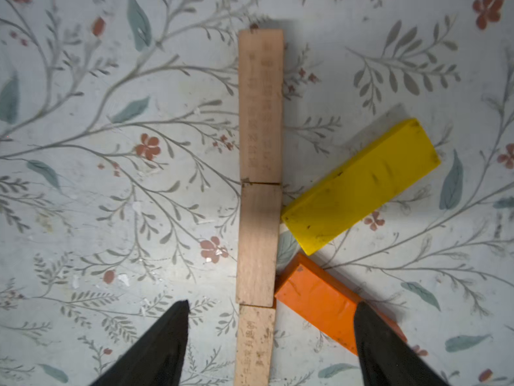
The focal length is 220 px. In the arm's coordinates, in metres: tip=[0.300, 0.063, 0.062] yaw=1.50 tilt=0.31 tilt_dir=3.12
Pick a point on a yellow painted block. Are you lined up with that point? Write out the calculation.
Yellow painted block: at (358, 187)
Spot straight below the gripper: (274, 265)
Gap right in the picture ≈ 0.049 m
Gap up in the picture ≈ 0.048 m
Picture right, in the arm's axes = (cos(yaw), sin(yaw)) = (cos(1.50), sin(1.50)) = (0.071, 0.997)
Picture up, in the arm's axes = (-sin(yaw), cos(yaw)) = (-0.997, 0.071)
Move = gap right · picture right + gap up · picture up = 0.049 · (0.071, 0.997) + 0.048 · (-0.997, 0.071) = (-0.044, 0.052) m
New position = tip + move = (0.300, 0.063) + (-0.044, 0.052) = (0.256, 0.115) m
Distance to move = √((-0.044)² + 0.052²) = 0.068 m
Lined up (within 0.02 m)? 0.068 ≥ 0.02, so no
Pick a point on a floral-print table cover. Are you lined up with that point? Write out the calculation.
Floral-print table cover: at (71, 201)
Spot straight below the gripper: (274, 265)
Gap right in the picture ≈ -0.139 m
Gap up in the picture ≈ 0.032 m
Picture right, in the arm's axes = (cos(yaw), sin(yaw)) = (cos(1.50), sin(1.50)) = (0.071, 0.997)
Picture up, in the arm's axes = (-sin(yaw), cos(yaw)) = (-0.997, 0.071)
Move = gap right · picture right + gap up · picture up = -0.139 · (0.071, 0.997) + 0.032 · (-0.997, 0.071) = (-0.042, -0.136) m
New position = tip + move = (0.300, 0.063) + (-0.042, -0.136) = (0.258, -0.073) m
Distance to move = √((-0.042)² + (-0.136)²) = 0.142 m
Lined up (within 0.02 m)? 0.142 ≥ 0.02, so no
